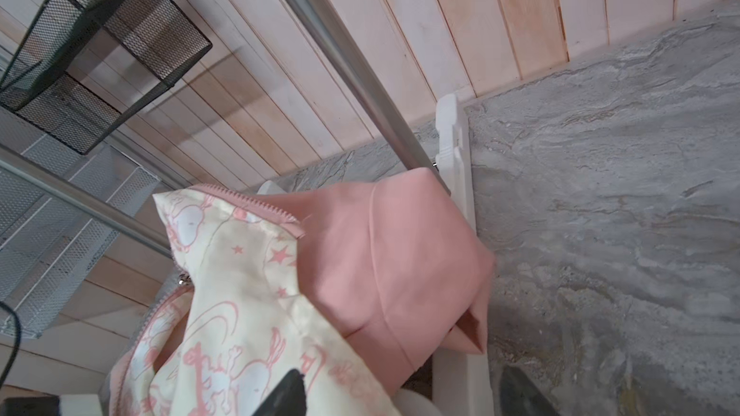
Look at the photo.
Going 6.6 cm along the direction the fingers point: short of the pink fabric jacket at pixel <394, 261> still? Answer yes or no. Yes.
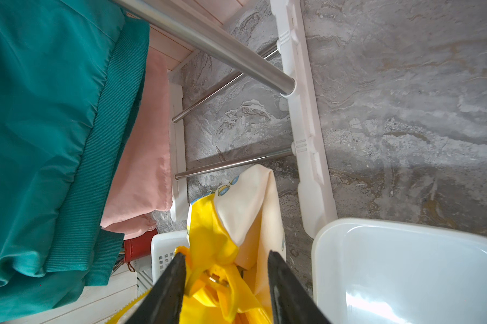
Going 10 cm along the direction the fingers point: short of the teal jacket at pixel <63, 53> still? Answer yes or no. Yes.
